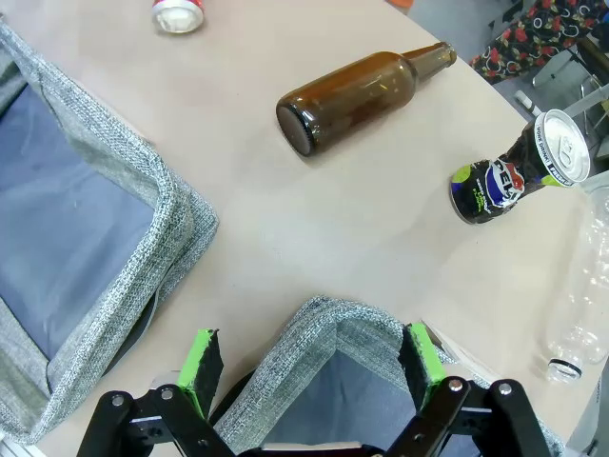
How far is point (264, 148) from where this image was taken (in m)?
0.28

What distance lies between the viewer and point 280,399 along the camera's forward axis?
0.24 m

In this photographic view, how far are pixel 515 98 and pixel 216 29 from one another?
5.631 feet

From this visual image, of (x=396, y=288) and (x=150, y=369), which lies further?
(x=396, y=288)

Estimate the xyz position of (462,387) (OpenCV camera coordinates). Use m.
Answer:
(0.048, 0.046, 0.089)

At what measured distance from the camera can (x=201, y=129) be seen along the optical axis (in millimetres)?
273

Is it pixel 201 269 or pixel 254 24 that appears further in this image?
pixel 254 24

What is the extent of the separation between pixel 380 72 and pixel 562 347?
1.159 feet

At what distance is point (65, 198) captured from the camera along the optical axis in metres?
0.24

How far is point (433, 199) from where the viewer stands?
29.5cm

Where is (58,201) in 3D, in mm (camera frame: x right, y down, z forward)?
(-211, -30, 238)

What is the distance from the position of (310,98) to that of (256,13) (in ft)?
0.49

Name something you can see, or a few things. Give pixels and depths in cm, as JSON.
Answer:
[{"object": "dark can", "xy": [514, 175], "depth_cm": 22.2}]

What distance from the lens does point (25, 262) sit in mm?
226

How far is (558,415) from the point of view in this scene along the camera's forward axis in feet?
0.94

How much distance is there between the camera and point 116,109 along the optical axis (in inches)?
10.40

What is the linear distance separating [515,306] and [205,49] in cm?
39.7

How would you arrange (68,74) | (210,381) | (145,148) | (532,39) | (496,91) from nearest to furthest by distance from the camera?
(210,381) → (145,148) → (68,74) → (496,91) → (532,39)
